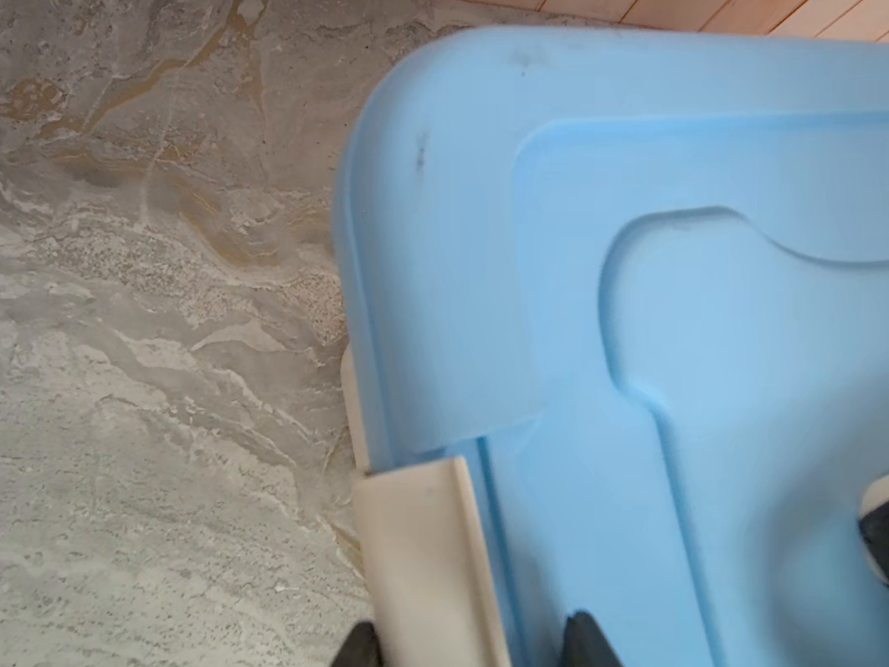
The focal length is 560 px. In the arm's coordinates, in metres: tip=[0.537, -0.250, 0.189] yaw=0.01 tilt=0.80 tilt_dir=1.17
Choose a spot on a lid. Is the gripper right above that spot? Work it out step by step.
Lid: pixel (718, 271)
Spot straight below the gripper: (465, 653)
Error right in the picture ≈ 0.057 m
Error up in the picture ≈ 0.068 m
Picture right, in the arm's axes = (cos(yaw), sin(yaw)) = (cos(0.01), sin(0.01)) = (1.000, 0.010)
Picture up, in the arm's axes = (-sin(yaw), cos(yaw)) = (-0.010, 1.000)
Move = error right × picture right + error up × picture up = 0.057 × (1.000, 0.010) + 0.068 × (-0.010, 1.000) = (0.056, 0.069) m
New position = tip + move = (0.537, -0.250) + (0.056, 0.069) = (0.593, -0.181) m
Length of the move = √(0.056² + 0.069²) = 0.089 m
Lined up (within 0.02 m)? 0.089 ≥ 0.02, so no
